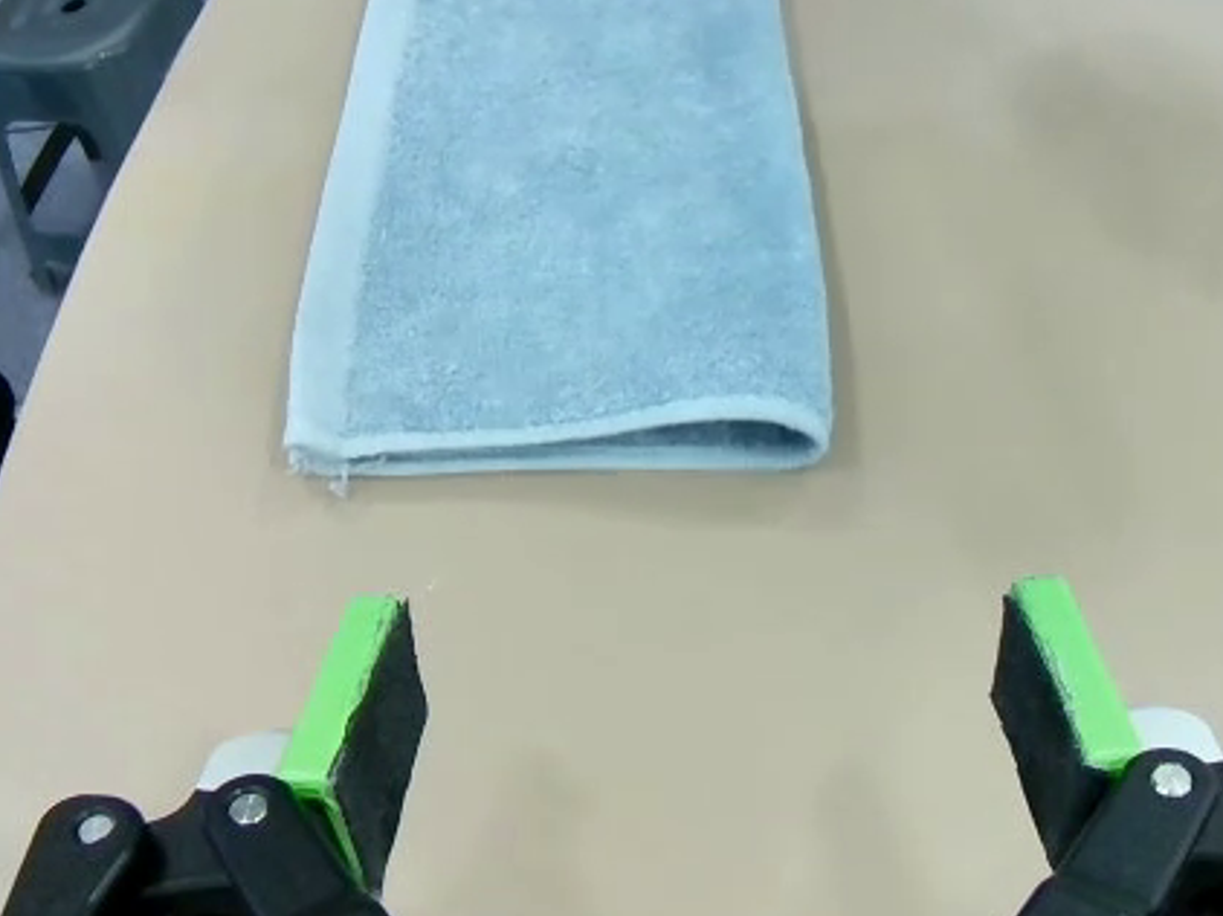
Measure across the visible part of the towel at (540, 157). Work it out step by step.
Physical span ≈ 17.9 cm
Edge pixels: (332, 162), (801, 153)
Apparent span = √((801 − 332)² + (162 − 153)²) = 469 px
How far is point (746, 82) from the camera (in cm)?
42.6
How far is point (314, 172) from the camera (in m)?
0.379
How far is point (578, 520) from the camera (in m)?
0.305
